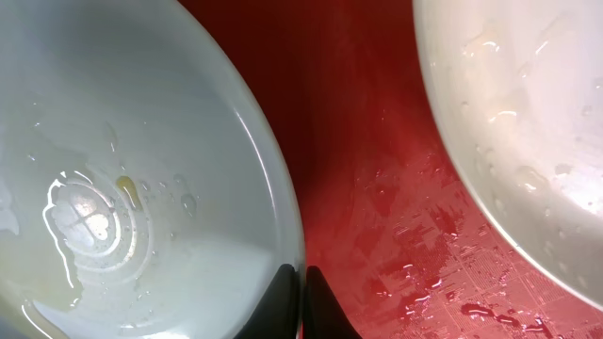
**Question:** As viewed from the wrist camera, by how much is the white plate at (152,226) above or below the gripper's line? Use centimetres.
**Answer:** Should be 0.2 cm up.

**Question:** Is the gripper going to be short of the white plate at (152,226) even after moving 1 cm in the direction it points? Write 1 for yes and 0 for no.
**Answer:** 1

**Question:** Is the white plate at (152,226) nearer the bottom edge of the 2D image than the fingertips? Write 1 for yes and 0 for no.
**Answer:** 0.

